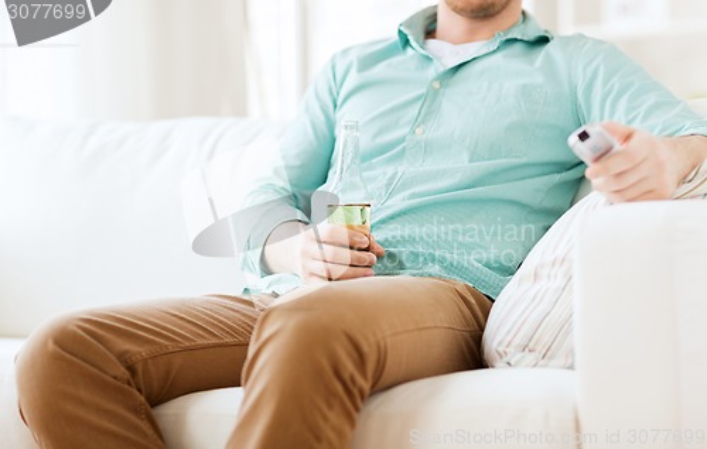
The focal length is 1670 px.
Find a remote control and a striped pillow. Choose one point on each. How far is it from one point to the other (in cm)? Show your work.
Remote control: pixel (591, 143), depth ~ 301.8 cm
Striped pillow: pixel (539, 301), depth ~ 317.8 cm
Gap in the image plane ~ 30.4 cm
Depth gap = 317.8 - 301.8 = 16.0 cm
Total distance = sqrt(gap in the image plane**2 + depth gap**2) = sqrt(30.4**2 + 16.0**2) = 34.4 cm
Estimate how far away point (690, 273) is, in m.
2.862
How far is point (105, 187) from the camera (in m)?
4.292
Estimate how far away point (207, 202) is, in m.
4.175
